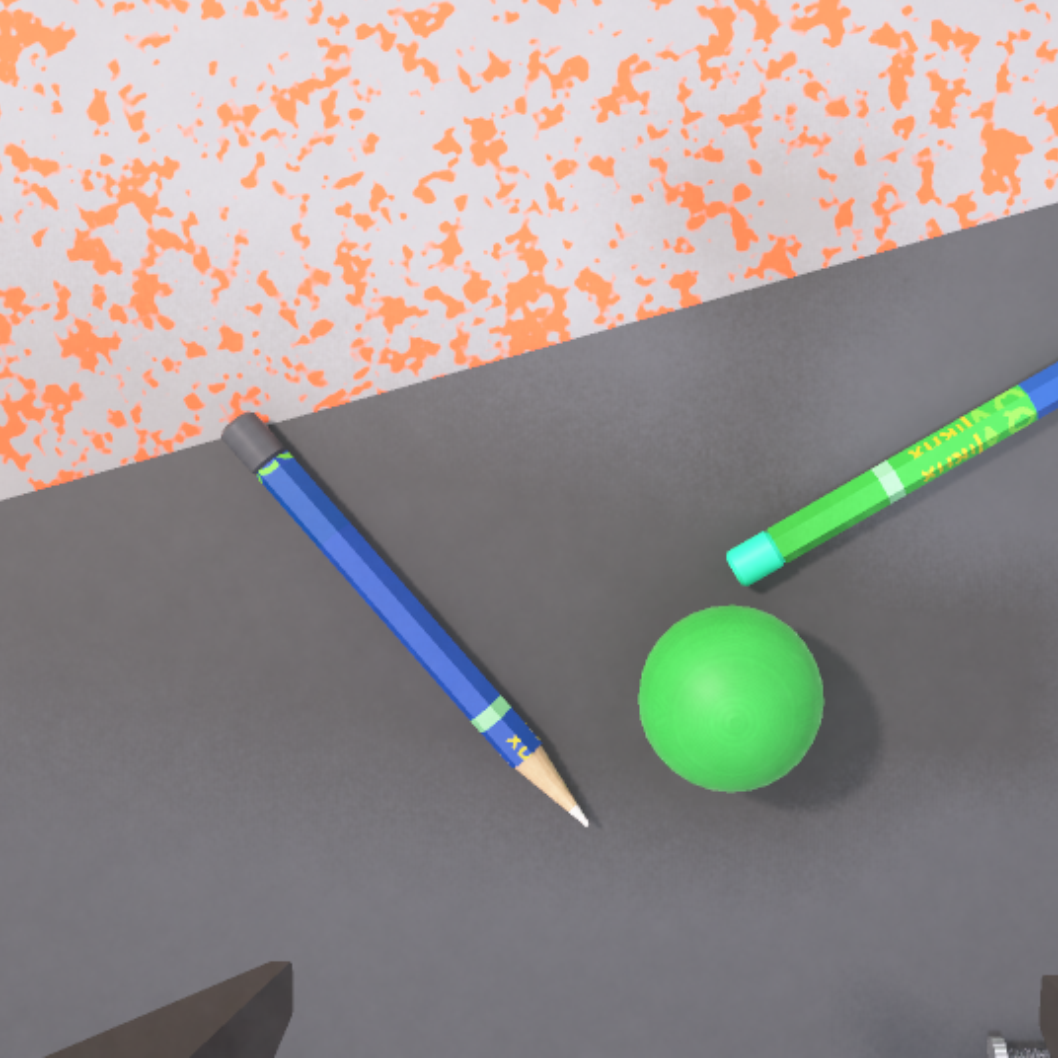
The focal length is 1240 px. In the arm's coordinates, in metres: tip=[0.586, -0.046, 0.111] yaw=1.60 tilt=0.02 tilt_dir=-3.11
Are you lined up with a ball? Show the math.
Ball: pixel (731, 697)
Going straight down, the gripper lands at: (670, 735)
Offset right in the picture ≈ 0.013 m
Offset up in the picture ≈ 0.011 m
Picture right, in the arm's axes = (cos(yaw), sin(yaw)) = (cos(1.60), sin(1.60)) = (-0.029, 1.000)
Picture up, in the arm's axes = (-sin(yaw), cos(yaw)) = (-1.000, -0.029)
Move = offset right × picture right + offset up × picture up = 0.013 × (-0.029, 1.000) + 0.011 × (-1.000, -0.029) = (-0.011, 0.013) m
New position = tip + move = (0.586, -0.046) + (-0.011, 0.013) = (0.575, -0.033) m
Length of the move = √((-0.011)² + 0.013²) = 0.017 m
Lined up (within 0.02 m)? 0.017 < 0.02, so yes
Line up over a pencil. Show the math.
Pencil: pixel (395, 604)
Going straight down, the gripper lands at: (670, 735)
Offset right in the picture ≈ -0.066 m
Offset up in the picture ≈ 0.023 m
Picture right, in the arm's axes = (cos(yaw), sin(yaw)) = (cos(1.60), sin(1.60)) = (-0.029, 1.000)
Picture up, in the arm's axes = (-sin(yaw), cos(yaw)) = (-1.000, -0.029)
Move = offset right × picture right + offset up × picture up = -0.066 × (-0.029, 1.000) + 0.023 × (-1.000, -0.029) = (-0.021, -0.067) m
New position = tip + move = (0.586, -0.046) + (-0.021, -0.067) = (0.565, -0.113) m
Length of the move = √((-0.021)² + (-0.067)²) = 0.070 m
Lined up before moving (within 0.02 m)? 0.070 ≥ 0.02, so no
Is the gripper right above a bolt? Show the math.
Bolt: pixel (1001, 1051)
Going straight down, the gripper lands at: (670, 735)
Offset right in the picture ≈ 0.084 m
Offset up in the picture ≈ -0.088 m
Picture right, in the arm's axes = (cos(yaw), sin(yaw)) = (cos(1.60), sin(1.60)) = (-0.029, 1.000)
Picture up, in the arm's axes = (-sin(yaw), cos(yaw)) = (-1.000, -0.029)
Move = offset right × picture right + offset up × picture up = 0.084 × (-0.029, 1.000) + (-0.088) × (-1.000, -0.029) = (0.086, 0.087) m
New position = tip + move = (0.586, -0.046) + (0.086, 0.087) = (0.672, 0.041) m
Length of the move = √(0.086² + 0.087²) = 0.122 m
Lined up (within 0.02 m)? 0.122 ≥ 0.02, so no
